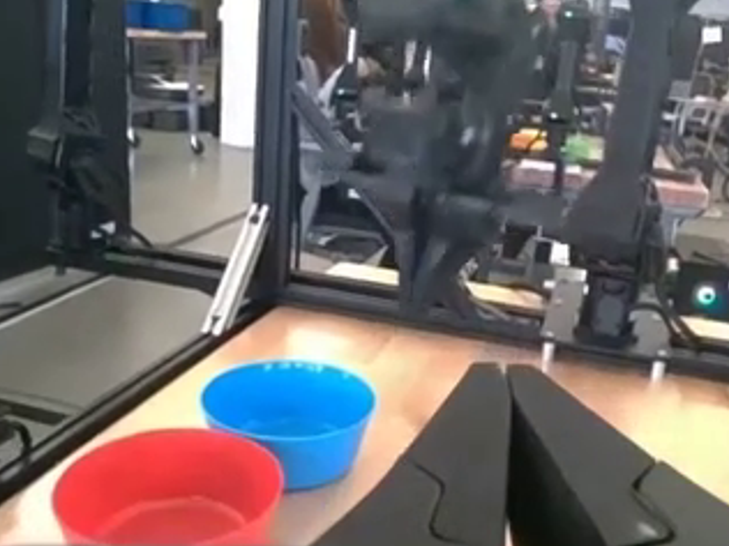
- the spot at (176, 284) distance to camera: 32 inches
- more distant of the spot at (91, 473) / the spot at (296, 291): the spot at (296, 291)
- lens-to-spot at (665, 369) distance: 27 inches
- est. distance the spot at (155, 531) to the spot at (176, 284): 16 inches
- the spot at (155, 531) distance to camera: 17 inches
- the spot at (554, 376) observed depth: 26 inches
